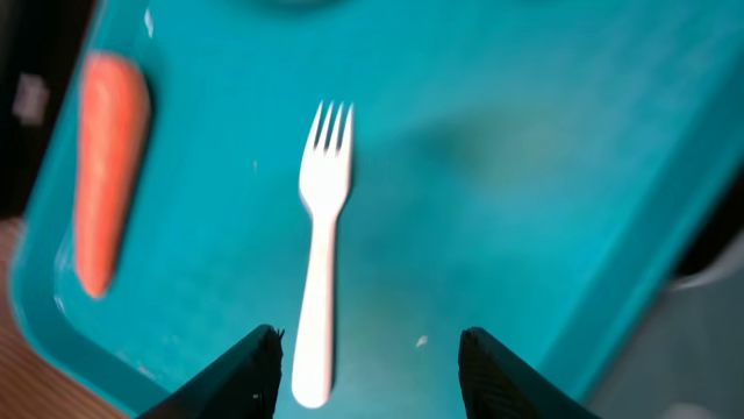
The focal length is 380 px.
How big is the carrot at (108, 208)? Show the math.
Physical size ≈ 13.4 cm
Edge pixels: (104, 292), (117, 56)
Size in pixels = √((117 − 104)² + (292 − 56)²) = 236 px
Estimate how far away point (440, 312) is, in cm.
18.8
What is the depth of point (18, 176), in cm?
22.6
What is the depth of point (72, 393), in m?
0.237
